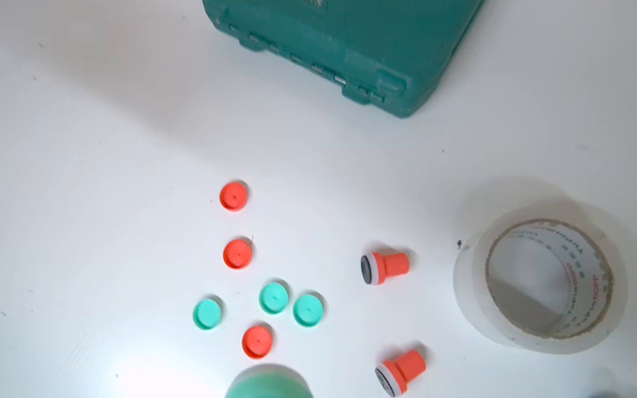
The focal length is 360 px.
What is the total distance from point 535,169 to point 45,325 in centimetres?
47.8

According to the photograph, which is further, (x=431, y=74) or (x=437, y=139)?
(x=437, y=139)

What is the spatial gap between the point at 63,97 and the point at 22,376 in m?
0.286

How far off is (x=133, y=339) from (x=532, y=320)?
34.5 centimetres

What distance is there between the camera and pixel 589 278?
0.297m

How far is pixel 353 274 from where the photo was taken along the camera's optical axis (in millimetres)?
327

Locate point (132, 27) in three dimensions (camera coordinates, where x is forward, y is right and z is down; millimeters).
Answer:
(418, -220, -186)

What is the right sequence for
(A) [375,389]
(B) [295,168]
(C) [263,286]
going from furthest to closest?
(B) [295,168], (C) [263,286], (A) [375,389]

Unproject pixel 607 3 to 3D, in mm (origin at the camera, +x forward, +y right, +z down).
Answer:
(394, 261, -165)

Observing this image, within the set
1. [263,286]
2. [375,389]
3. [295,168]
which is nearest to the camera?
[375,389]

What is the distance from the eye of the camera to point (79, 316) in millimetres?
322

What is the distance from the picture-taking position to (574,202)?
0.339 meters

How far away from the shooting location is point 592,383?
0.977ft

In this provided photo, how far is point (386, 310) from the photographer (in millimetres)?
317

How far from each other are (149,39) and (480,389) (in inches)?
18.19

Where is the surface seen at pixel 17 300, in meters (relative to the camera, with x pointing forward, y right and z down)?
(0.329, -0.311, 0.096)

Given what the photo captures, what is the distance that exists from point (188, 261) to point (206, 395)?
11.6 centimetres

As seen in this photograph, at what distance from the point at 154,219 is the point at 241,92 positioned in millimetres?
152

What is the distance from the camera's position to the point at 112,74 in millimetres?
401

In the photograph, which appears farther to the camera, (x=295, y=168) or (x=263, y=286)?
(x=295, y=168)

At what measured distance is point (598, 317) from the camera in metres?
0.268

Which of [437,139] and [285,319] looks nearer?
[285,319]

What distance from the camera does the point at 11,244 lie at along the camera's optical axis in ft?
1.136
